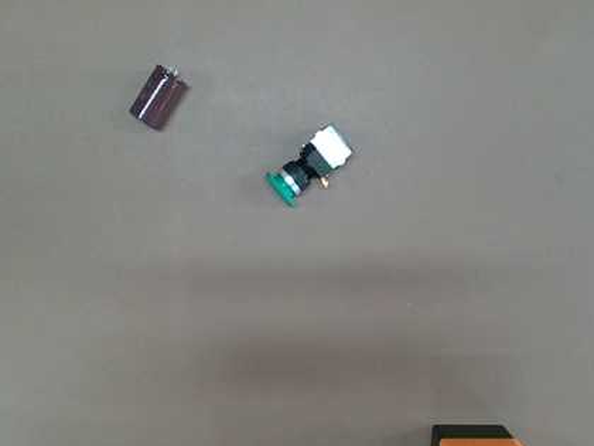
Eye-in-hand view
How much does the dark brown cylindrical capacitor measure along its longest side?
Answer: 5.4 centimeters
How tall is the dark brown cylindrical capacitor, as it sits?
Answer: 2.3 centimeters
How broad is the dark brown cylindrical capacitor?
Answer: 3.2 centimeters
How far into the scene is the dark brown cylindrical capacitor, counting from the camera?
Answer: 48.9 centimeters
